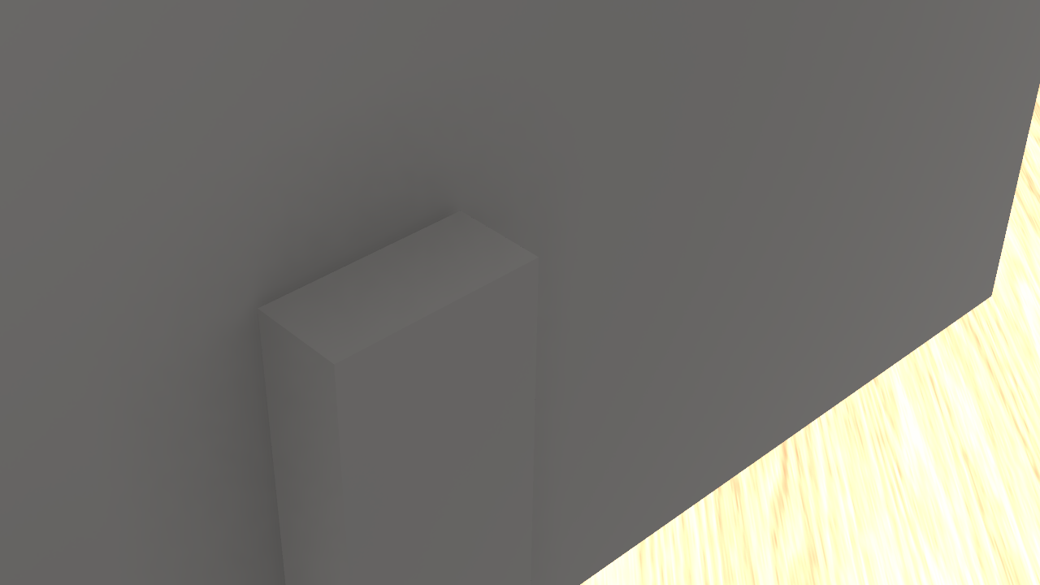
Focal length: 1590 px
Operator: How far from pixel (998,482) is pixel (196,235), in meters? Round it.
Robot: 0.49 meters
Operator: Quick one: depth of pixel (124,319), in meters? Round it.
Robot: 0.30 meters
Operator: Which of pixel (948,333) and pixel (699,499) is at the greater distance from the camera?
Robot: pixel (948,333)
